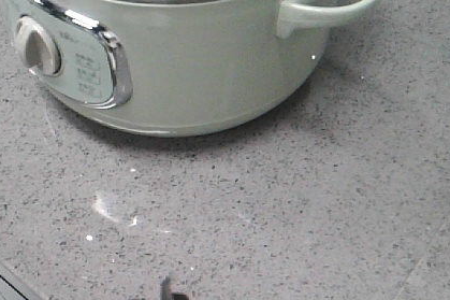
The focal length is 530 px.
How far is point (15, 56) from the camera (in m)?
0.46
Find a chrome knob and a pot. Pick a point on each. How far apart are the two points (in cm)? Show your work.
Chrome knob: at (35, 45), depth ≈ 33.7 cm
Pot: at (145, 58), depth ≈ 31.4 cm
Gap across the image ≈ 7.1 cm
Depth gap = 33.7 - 31.4 = 2.3 cm
Distance = √(gap across the image² + depth gap²) = √(7.1² + 2.3²) = 7.5 cm
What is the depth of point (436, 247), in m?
0.35
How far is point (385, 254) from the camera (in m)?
0.35
